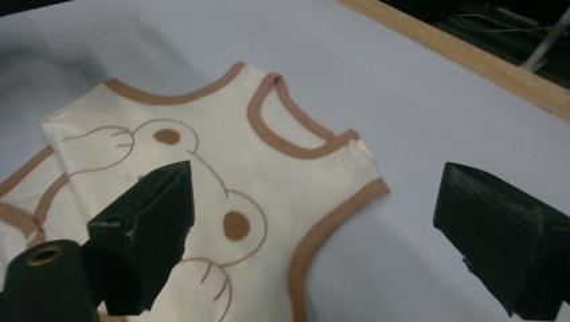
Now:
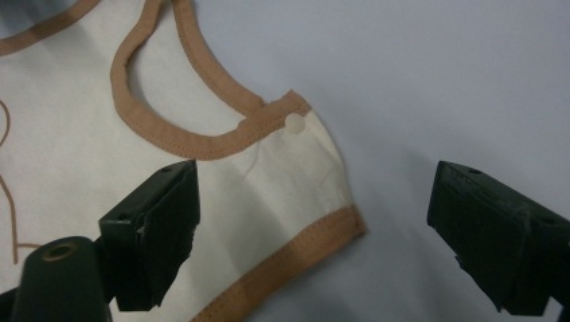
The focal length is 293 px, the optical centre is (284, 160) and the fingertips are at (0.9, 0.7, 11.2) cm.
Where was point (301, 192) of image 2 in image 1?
[360, 172]
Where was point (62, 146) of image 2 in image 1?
[229, 150]
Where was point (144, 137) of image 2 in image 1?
[274, 148]
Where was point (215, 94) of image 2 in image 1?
[307, 129]
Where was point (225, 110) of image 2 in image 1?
[314, 137]
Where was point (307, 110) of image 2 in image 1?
[358, 138]
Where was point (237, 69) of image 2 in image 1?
[317, 118]
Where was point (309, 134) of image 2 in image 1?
[360, 148]
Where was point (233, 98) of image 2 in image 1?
[317, 132]
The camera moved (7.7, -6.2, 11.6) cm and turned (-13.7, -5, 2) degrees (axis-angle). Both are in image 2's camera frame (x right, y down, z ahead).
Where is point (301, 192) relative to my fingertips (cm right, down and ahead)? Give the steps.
Match in image 1: (360, 172)
Lens distortion: small
Without the rotation = (360, 172) rotated by (13.7, 5, -2) degrees = (389, 97)
Shift in y = 97 - 192 = -95 px
Pixels from centre = 97 - 160 = -63 px
Depth = (focal length * move down - pixels from centre * move ahead) / shift = (293 * (-6.2) - (-63) * 11.6) / (-95) = (-1816.6 - (-730.8)) / (-95) = -1085.8 / (-95) = 11.4 cm
Right of the camera = (x - centre x) * depth / focal length = (301 - 284) * 11.4 / 293 = 0.7 cm
Down from the camera = (y - centre y) * depth / focal length = (192 - 160) * 11.4 / 293 = 1.2 cm
Offset = (right, down, depth) - fingertips = (0.7, 1.2, 11.4) - (0.9, 0.7, 11.2) = (-0.2, 0.5, 0.2) cm
Between the fingers? yes
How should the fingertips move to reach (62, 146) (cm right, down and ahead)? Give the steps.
Match in image 1: (229, 150)
Lens distortion: small
Without the rotation = (229, 150) rotated by (13.7, 5, -2) degrees = (252, 80)
Shift in x = 252 - 62 = 190 px
Pixels from centre = 252 - 284 = -32 px
Depth = (focal length * move right - pixels from centre * move ahead) / shift = (293 * 7.7 - (-32) * 11.6) / 190 = (2256.1 - (-371.2)) / 190 = 2627.3 / 190 = 13.8 cm
Right of the camera = (x - centre x) * depth / focal length = (62 - 284) * 13.8 / 293 = -10.5 cm
Down from the camera = (y - centre y) * depth / focal length = (146 - 160) * 13.8 / 293 = -0.7 cm
Offset = (right, down, depth) - fingertips = (-10.5, -0.7, 13.8) - (0.9, 0.7, 11.2) = (-11.4, -1.4, 2.6) cm
Between the fingers? no
